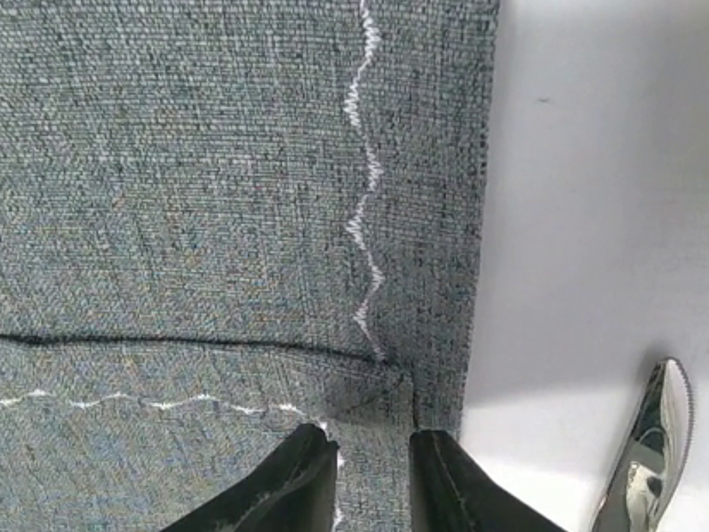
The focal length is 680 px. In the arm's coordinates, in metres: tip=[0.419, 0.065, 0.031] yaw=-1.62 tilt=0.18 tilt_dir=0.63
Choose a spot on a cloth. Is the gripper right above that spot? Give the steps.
Cloth: pixel (107, 148)
Going straight down, the gripper lands at: (374, 407)
Gap right in the image ≈ -0.049 m
Gap up in the image ≈ 0.060 m
Image right, in the arm's axes = (cos(yaw), sin(yaw)) = (cos(-1.62), sin(-1.62)) = (-0.049, -0.999)
Image up, in the arm's axes = (-sin(yaw), cos(yaw)) = (0.999, -0.049)
Move = gap right * image right + gap up * image up = -0.049 * (-0.049, -0.999) + 0.060 * (0.999, -0.049) = (0.062, 0.046) m
Goal = tip + move = (0.419, 0.065) + (0.062, 0.046) = (0.481, 0.111) m
Distance to move = sqrt(0.062^2 + 0.046^2) = 0.077 m
Lined up (within 0.02 m)? 0.077 >= 0.02, so no
